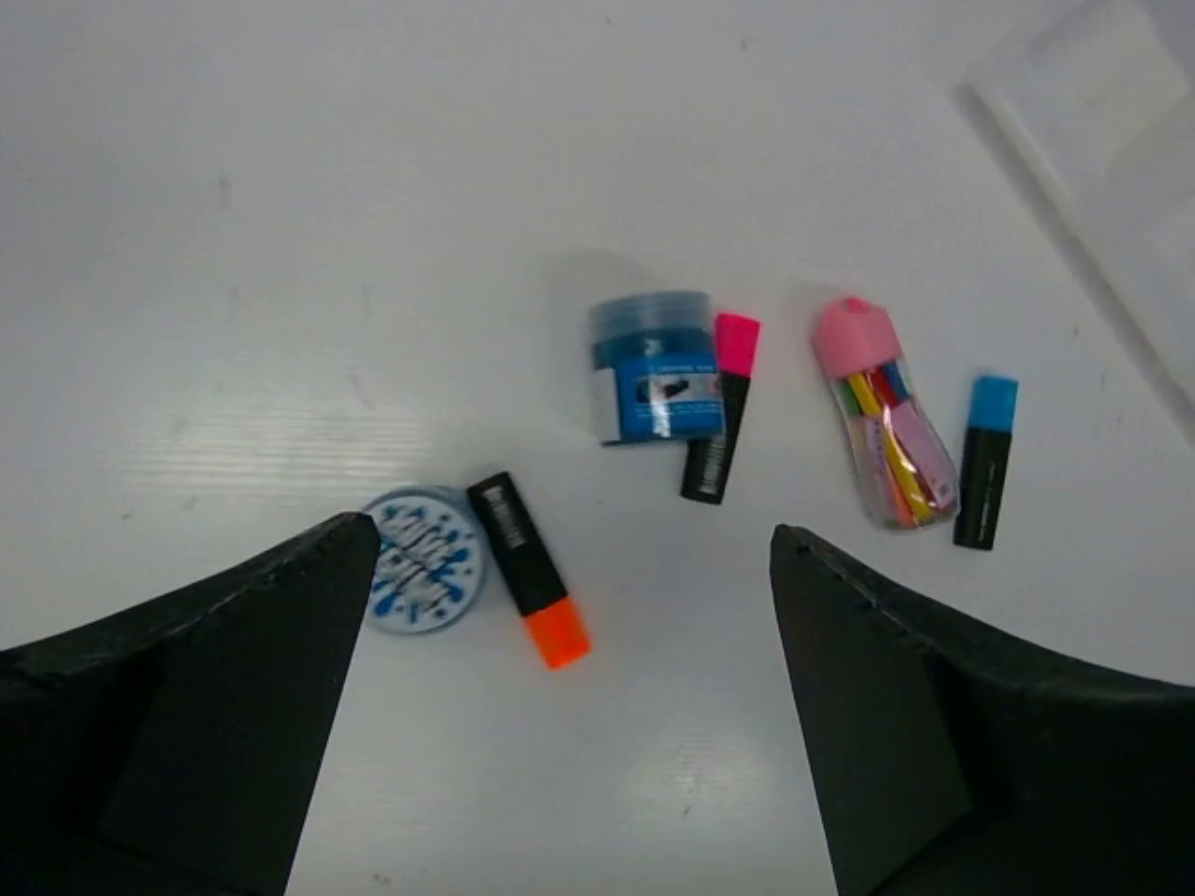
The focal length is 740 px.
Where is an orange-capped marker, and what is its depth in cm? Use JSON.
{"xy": [549, 615], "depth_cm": 37.7}
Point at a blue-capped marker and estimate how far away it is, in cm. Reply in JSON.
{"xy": [994, 396], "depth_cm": 43.7}
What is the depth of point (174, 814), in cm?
8.2
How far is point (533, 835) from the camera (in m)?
0.386
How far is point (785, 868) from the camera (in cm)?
41.5
